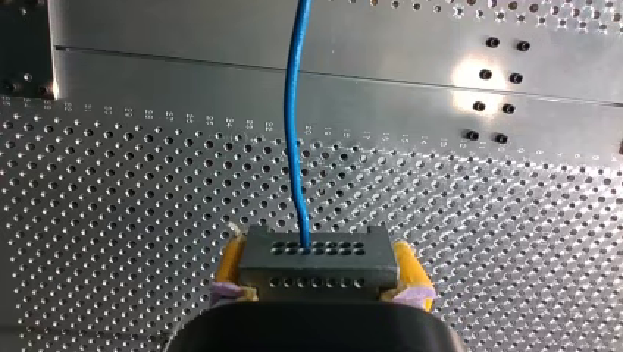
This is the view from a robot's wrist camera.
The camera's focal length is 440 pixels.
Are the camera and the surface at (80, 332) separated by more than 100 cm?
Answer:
Nope
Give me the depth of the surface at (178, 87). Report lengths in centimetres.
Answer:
43.5 cm
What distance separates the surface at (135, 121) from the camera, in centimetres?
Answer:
44.4 cm
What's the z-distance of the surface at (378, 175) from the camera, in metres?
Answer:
0.465 m
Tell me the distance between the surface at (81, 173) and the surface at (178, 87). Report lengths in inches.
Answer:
5.5 in
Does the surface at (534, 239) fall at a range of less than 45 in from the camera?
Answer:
Yep
